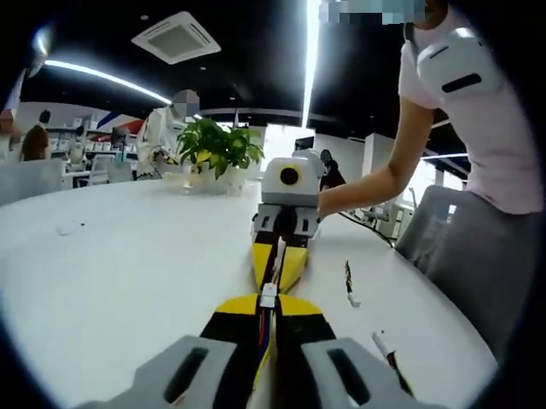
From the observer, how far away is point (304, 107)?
3877 mm

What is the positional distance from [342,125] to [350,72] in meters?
2.54

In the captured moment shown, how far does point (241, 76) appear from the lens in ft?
9.38

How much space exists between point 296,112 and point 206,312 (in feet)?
17.03

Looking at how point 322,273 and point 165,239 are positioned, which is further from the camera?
point 165,239

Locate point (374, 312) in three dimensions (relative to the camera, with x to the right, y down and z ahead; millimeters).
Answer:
(101, 100, 135)

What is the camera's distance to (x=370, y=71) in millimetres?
1938

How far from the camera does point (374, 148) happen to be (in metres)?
4.25

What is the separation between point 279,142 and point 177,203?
529.7cm

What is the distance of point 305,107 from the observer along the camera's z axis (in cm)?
385.3

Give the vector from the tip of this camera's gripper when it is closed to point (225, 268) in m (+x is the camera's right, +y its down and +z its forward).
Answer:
(-0.050, 0.015, 0.068)

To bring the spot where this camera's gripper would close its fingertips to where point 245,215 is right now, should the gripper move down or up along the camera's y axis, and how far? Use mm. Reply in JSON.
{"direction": "up", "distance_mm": 40}

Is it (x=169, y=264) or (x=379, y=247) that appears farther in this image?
(x=379, y=247)

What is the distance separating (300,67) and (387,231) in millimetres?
3627

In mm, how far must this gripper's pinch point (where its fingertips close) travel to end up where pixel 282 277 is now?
31

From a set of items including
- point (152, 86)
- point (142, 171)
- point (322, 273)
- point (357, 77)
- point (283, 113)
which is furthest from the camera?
point (283, 113)

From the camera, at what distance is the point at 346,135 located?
5.04 m

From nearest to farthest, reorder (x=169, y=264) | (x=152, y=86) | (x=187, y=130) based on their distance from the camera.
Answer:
1. (x=169, y=264)
2. (x=187, y=130)
3. (x=152, y=86)

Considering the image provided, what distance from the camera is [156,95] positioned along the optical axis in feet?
10.09

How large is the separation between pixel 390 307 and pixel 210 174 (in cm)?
66.5

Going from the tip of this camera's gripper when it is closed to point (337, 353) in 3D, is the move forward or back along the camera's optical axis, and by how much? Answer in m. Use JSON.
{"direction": "back", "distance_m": 0.076}

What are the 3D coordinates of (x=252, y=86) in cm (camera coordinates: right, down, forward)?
(-41.5, -276.0, 328.3)

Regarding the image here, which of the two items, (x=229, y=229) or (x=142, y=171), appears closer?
(x=229, y=229)

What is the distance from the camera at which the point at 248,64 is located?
2.42 meters

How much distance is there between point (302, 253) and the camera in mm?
175

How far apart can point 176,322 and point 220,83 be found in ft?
14.32

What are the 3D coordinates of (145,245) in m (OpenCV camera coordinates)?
(-0.173, 0.048, 0.199)
